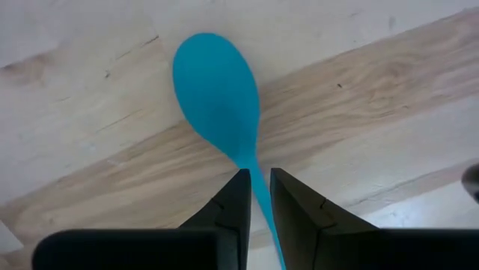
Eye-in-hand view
State the distance between the gripper fingertips and the blue spoon @ 218,98. In inches, please.
2
